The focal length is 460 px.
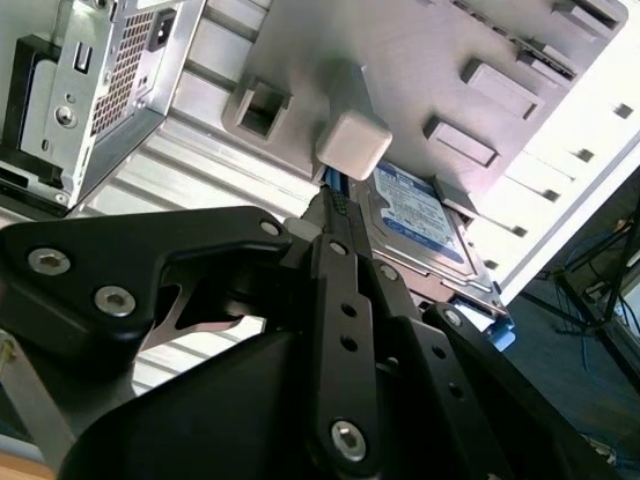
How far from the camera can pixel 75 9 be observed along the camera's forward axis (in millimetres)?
165

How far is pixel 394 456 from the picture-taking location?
76mm

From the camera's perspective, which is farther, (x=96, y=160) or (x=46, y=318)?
(x=96, y=160)

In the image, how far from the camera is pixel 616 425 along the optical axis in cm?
173.7

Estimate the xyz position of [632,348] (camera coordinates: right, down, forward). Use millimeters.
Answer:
(724, 252, 1080)

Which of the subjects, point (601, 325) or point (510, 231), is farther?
point (601, 325)

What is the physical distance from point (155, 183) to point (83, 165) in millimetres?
186

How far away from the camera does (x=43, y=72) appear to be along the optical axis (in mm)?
177

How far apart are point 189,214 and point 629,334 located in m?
1.332

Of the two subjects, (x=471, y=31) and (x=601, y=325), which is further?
(x=601, y=325)

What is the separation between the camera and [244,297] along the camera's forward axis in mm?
115

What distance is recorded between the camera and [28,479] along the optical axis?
2.695 feet

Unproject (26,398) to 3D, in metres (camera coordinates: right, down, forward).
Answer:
(-0.049, 0.026, 0.073)

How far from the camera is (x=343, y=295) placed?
10.2 cm

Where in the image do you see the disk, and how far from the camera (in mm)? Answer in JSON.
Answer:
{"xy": [419, 220], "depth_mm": 296}

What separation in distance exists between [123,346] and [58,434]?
0.052 ft

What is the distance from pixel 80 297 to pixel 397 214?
23.0 centimetres

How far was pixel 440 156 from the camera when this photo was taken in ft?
1.189
